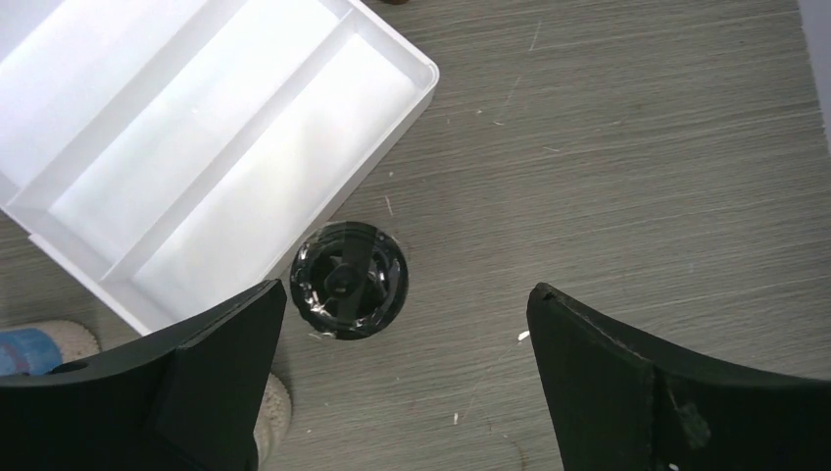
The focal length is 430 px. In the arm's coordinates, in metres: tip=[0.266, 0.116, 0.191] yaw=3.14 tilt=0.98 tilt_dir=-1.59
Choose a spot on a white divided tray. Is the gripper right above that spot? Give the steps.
White divided tray: at (203, 115)
Where the gripper would land: (400, 290)
Error right in the image ≈ -0.149 m
Error up in the image ≈ 0.132 m
Image right, in the arm's axes = (cos(yaw), sin(yaw)) = (cos(3.14), sin(3.14)) = (-1.000, 0.002)
Image up, in the arm's axes = (-sin(yaw), cos(yaw)) = (-0.002, -1.000)
Move = error right × image right + error up × image up = -0.149 × (-1.000, 0.002) + 0.132 × (-0.002, -1.000) = (0.149, -0.132) m
Goal = tip + move = (0.266, 0.116) + (0.149, -0.132) = (0.415, -0.016) m
Distance to move = √(0.149² + (-0.132)²) = 0.199 m
Lined up (within 0.02 m)? 0.199 ≥ 0.02, so no
